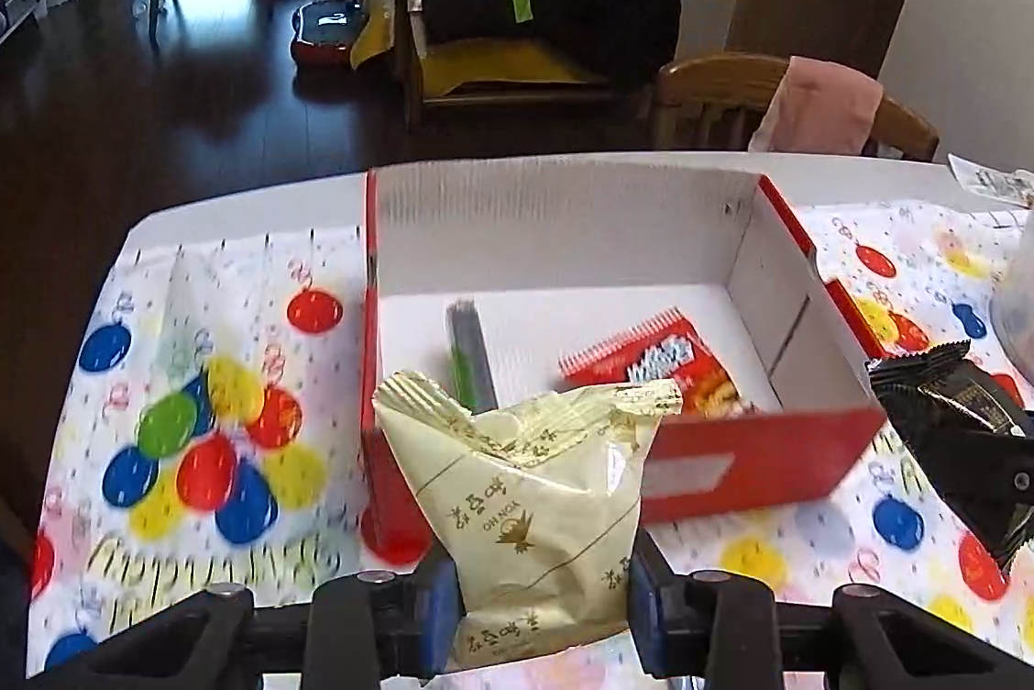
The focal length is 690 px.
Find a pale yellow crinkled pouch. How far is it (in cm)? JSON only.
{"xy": [526, 503], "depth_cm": 13.1}
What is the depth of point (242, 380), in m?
0.418
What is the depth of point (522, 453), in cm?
13.5
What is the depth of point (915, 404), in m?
0.191
